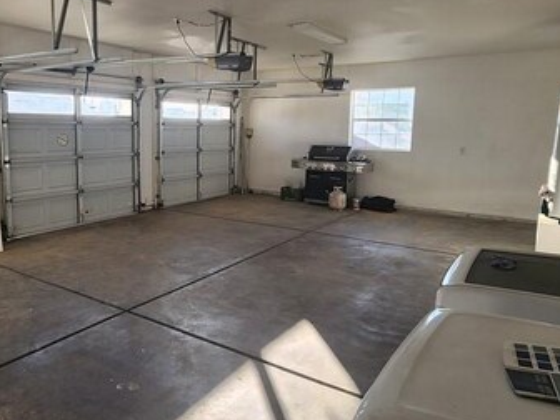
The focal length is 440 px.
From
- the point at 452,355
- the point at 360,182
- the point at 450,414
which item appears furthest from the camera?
the point at 360,182

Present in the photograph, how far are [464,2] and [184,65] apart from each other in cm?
507

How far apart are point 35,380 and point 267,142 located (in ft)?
25.4

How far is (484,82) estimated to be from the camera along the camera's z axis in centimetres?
767

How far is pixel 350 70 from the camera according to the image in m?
8.69

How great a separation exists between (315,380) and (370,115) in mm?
6707

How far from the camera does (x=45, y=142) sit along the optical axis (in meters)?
5.63

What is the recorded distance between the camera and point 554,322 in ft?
4.52

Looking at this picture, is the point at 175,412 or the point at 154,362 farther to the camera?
the point at 154,362

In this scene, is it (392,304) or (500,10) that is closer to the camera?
(392,304)

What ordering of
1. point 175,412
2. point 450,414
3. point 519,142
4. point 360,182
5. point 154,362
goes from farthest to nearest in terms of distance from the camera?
point 360,182 > point 519,142 > point 154,362 > point 175,412 > point 450,414

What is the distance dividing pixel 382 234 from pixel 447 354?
5.57 metres

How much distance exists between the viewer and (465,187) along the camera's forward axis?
808 cm

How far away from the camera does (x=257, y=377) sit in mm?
2777

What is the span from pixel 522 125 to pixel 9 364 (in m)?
7.63

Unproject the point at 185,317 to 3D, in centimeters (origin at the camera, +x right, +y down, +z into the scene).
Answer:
(-77, 85, 349)

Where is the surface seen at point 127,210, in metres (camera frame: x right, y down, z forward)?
(-2.59, 0.01, 7.14)

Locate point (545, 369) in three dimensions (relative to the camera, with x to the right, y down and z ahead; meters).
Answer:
(0.56, 0.34, 1.08)

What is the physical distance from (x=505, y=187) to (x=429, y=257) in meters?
3.05

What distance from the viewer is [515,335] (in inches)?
49.4

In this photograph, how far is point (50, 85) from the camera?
18.2ft

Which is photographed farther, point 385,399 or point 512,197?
point 512,197

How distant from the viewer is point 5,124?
5098 millimetres
